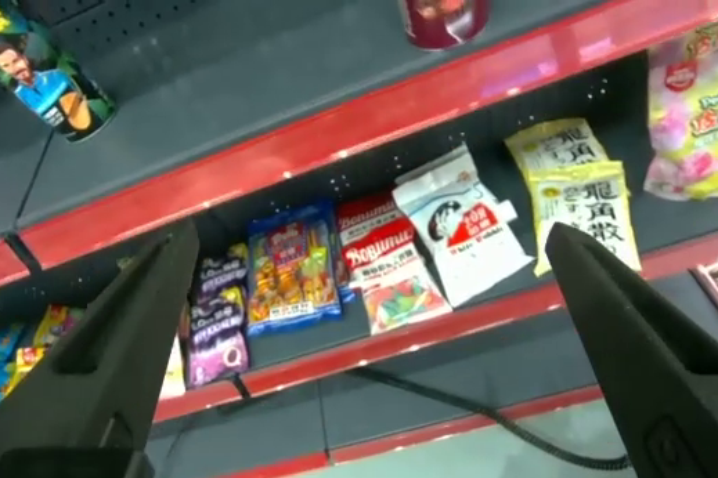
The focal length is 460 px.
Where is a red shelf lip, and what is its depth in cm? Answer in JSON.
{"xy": [613, 29], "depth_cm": 32.8}
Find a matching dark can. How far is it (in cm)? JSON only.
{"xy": [457, 28], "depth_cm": 33.1}
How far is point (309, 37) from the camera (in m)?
0.431
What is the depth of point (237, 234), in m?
0.888
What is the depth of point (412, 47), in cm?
36.0
